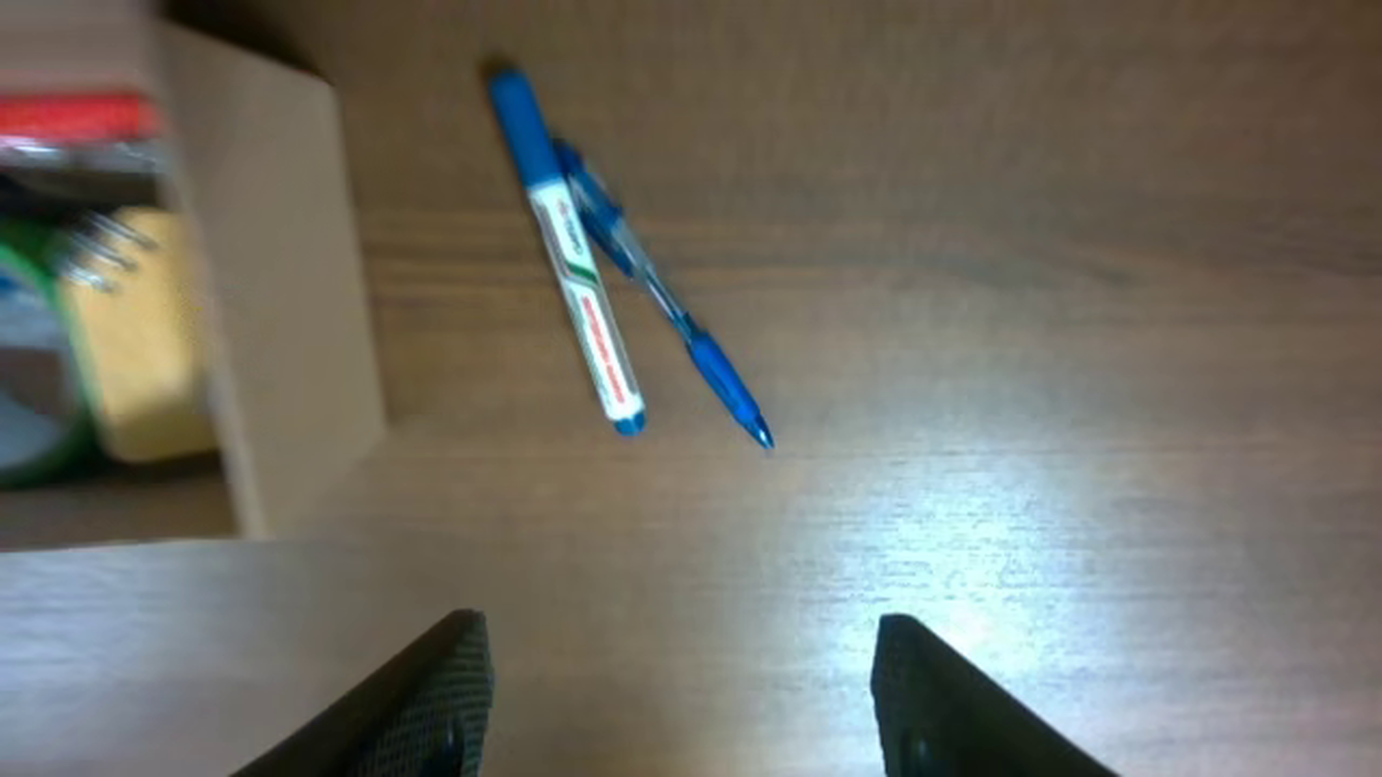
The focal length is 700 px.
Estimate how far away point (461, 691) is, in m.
0.083
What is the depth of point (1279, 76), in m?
0.274
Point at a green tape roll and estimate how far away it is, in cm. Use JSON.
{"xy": [35, 365], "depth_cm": 27.5}
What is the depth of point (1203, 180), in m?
0.283
